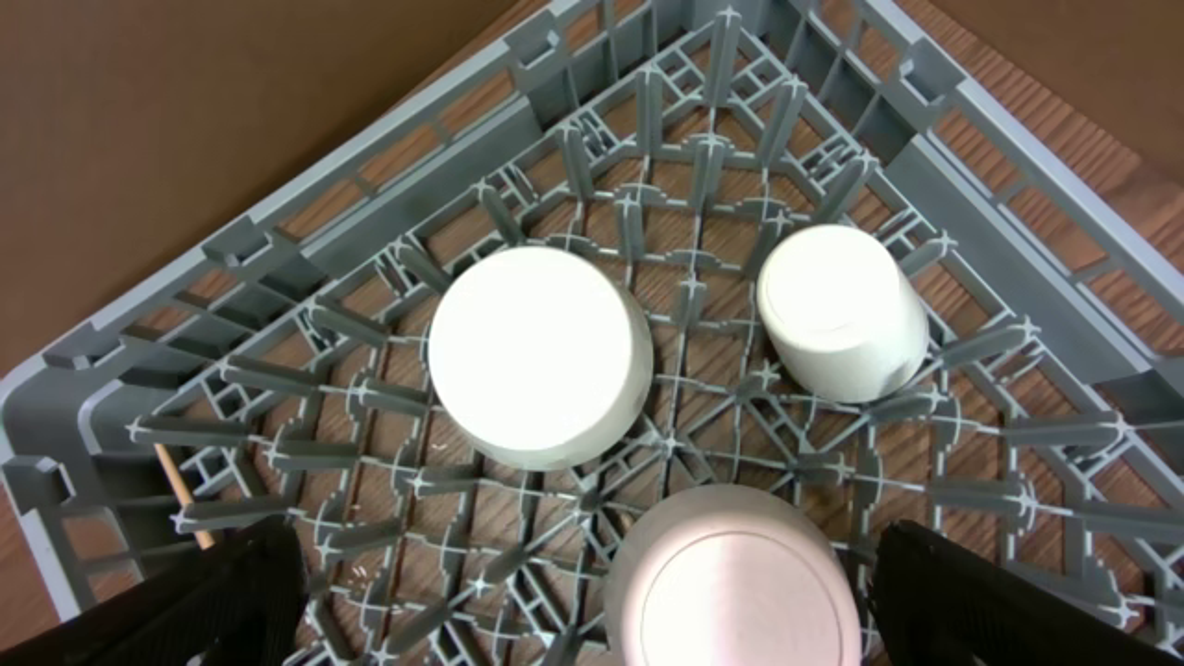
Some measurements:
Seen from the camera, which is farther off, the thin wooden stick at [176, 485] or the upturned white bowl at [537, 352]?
The thin wooden stick

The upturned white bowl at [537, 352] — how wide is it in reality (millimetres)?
112 mm

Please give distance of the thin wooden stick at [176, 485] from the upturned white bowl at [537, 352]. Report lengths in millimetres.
257 mm

